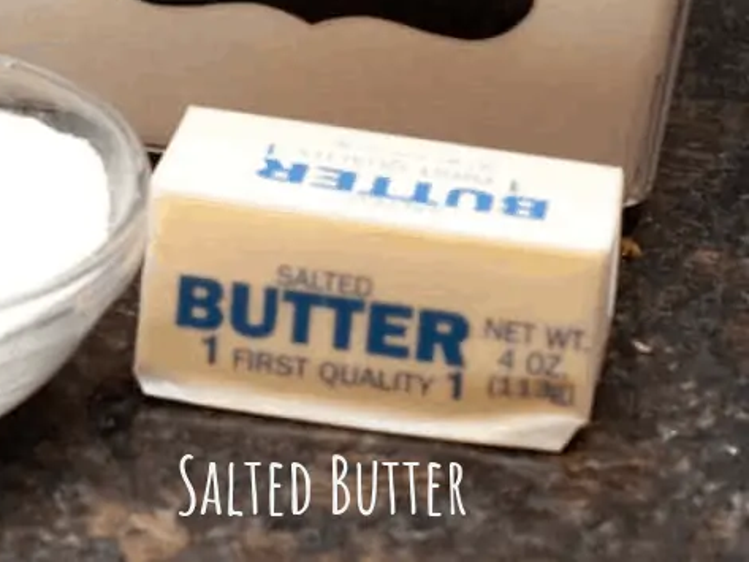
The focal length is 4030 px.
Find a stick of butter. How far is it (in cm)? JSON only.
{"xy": [380, 279], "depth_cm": 71.6}
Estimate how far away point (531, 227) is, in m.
0.714
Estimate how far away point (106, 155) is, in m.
0.747
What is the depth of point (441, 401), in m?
0.726
